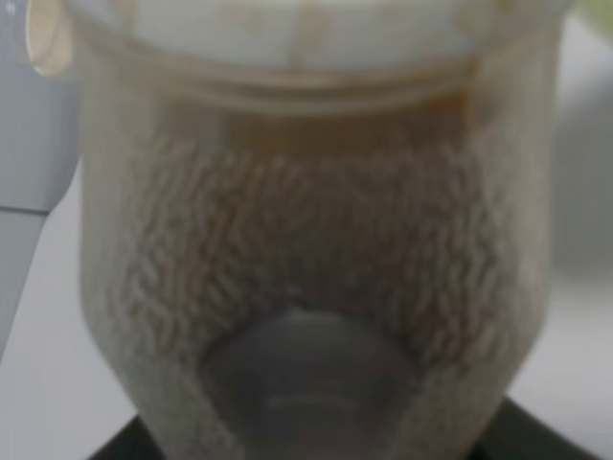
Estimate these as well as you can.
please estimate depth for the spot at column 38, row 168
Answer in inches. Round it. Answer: 19 inches.
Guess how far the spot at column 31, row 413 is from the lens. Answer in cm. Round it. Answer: 46 centimetres.
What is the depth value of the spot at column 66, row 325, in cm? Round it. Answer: 43 centimetres.
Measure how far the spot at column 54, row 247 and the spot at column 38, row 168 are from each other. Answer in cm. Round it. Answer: 7 centimetres.
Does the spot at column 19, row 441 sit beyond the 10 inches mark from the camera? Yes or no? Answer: Yes.
